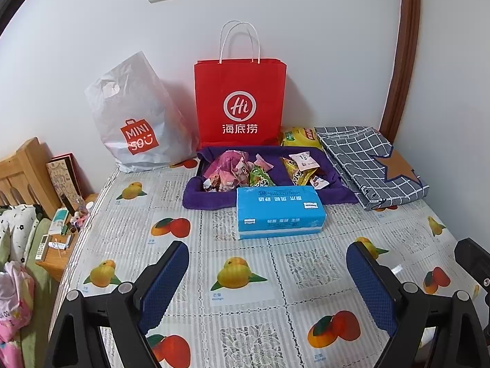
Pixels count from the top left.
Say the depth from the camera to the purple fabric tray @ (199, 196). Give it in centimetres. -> 41.7
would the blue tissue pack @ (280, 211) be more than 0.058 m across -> yes
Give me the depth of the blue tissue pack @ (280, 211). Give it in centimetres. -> 35.8
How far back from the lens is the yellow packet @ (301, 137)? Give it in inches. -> 25.3
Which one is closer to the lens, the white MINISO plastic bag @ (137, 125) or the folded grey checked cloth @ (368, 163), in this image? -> white MINISO plastic bag
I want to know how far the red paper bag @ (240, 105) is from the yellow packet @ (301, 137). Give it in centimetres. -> 22.1
